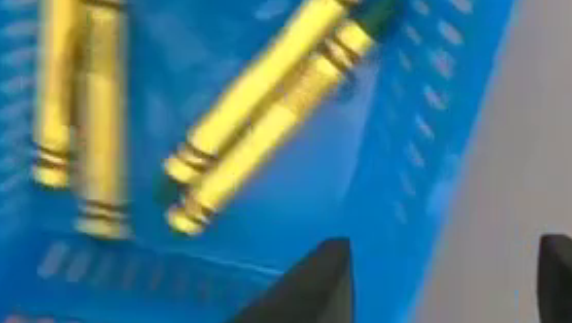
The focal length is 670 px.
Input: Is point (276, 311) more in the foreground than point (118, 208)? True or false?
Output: True
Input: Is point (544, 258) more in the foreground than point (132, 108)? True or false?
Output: True
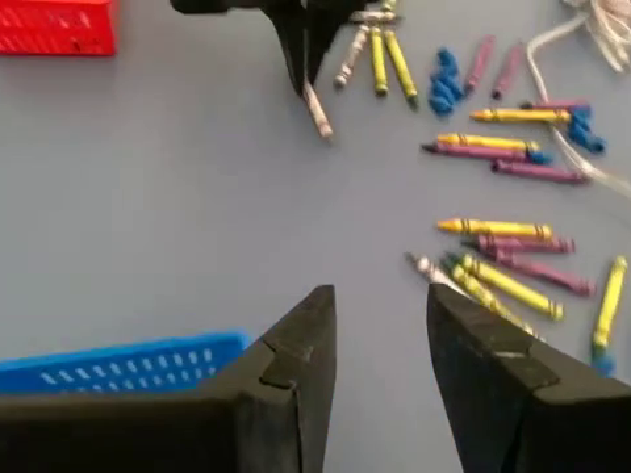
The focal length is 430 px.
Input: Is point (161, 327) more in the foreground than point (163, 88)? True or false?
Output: True
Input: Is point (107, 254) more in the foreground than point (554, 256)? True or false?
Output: True
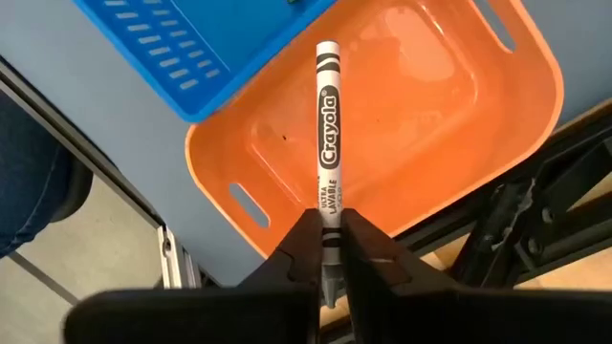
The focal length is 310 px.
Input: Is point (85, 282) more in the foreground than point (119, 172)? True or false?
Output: False
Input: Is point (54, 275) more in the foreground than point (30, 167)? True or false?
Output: False
